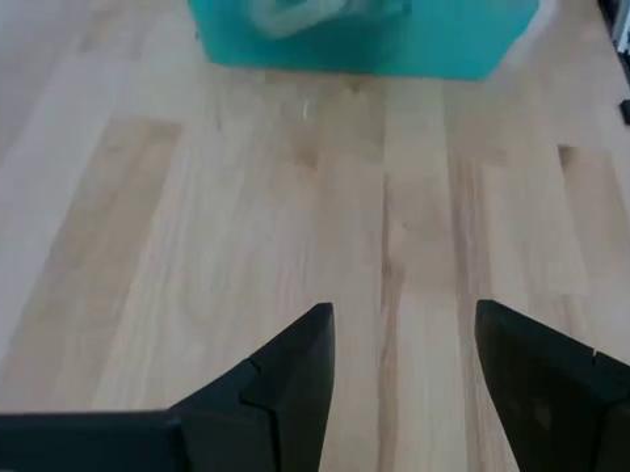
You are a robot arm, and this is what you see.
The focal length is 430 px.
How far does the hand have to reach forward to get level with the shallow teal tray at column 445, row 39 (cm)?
25.6 centimetres.

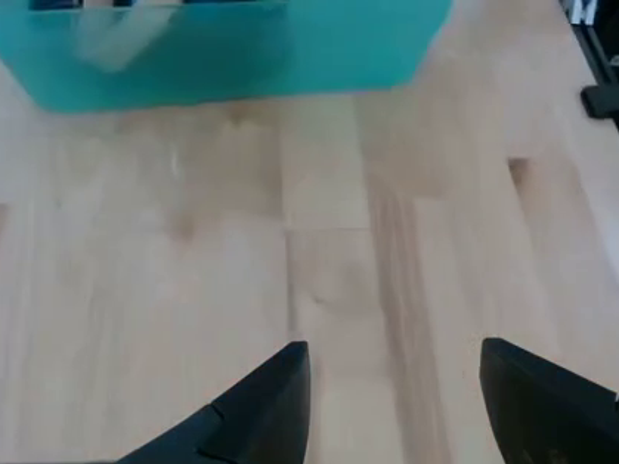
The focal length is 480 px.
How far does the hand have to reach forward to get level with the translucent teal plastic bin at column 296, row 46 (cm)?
20.1 centimetres.

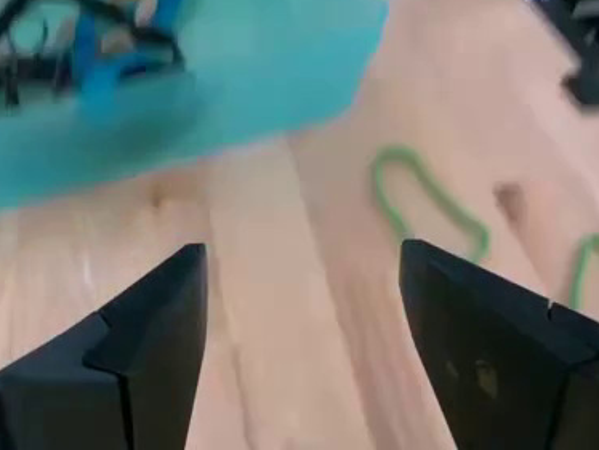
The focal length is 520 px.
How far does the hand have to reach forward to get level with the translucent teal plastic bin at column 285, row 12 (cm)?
26.2 centimetres.

